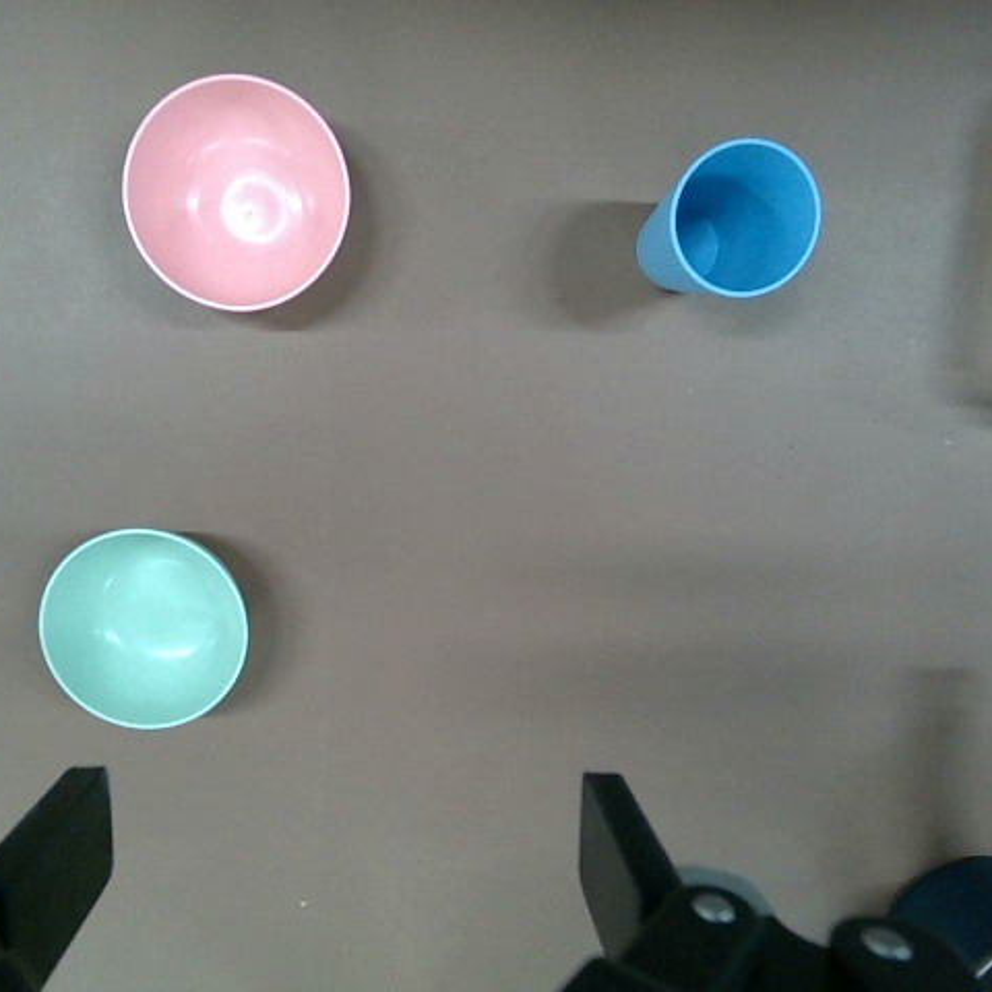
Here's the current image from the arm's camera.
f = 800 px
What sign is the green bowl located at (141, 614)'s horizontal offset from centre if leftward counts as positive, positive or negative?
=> positive
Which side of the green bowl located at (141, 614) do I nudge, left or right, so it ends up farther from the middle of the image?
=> right
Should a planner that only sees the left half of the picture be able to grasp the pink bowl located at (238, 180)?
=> yes
